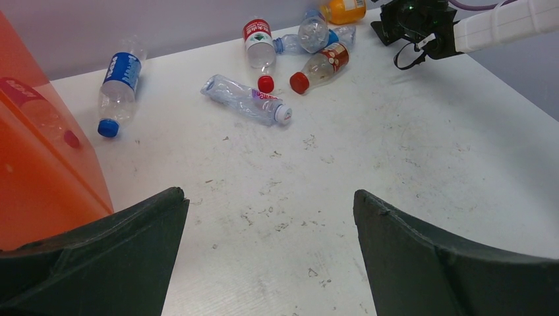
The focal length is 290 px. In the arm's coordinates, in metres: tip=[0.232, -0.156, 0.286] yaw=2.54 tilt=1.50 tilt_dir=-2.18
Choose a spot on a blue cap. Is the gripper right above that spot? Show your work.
Blue cap: at (107, 130)
Spot straight below the gripper: (258, 295)
Error right in the image ≈ -0.268 m
Error up in the image ≈ 0.244 m
Image right, in the arm's axes = (cos(yaw), sin(yaw)) = (cos(2.54), sin(2.54)) = (-0.824, 0.566)
Image up, in the arm's axes = (-sin(yaw), cos(yaw)) = (-0.566, -0.824)
Move = error right * image right + error up * image up = -0.268 * (-0.824, 0.566) + 0.244 * (-0.566, -0.824) = (0.083, -0.353) m
New position = tip + move = (0.232, -0.156) + (0.083, -0.353) = (0.315, -0.509) m
Distance to move = sqrt(0.083^2 + (-0.353)^2) = 0.363 m
Lined up (within 0.02 m)? 0.363 >= 0.02, so no
